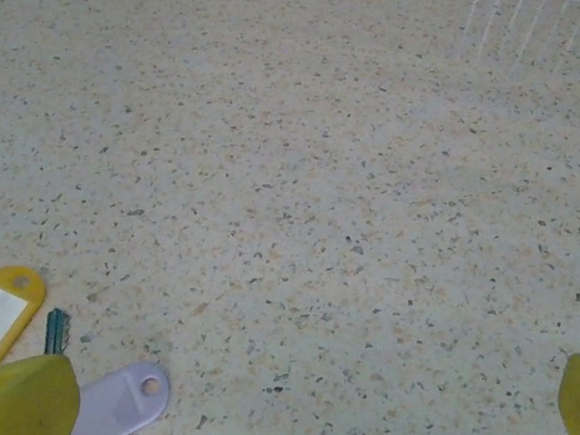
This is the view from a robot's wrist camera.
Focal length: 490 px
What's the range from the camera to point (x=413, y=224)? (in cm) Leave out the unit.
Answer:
22.4
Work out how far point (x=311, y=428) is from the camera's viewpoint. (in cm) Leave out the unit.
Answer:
16.9
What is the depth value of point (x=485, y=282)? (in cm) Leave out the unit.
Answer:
20.5
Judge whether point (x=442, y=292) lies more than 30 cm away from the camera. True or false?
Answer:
False
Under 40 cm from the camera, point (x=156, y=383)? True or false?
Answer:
True
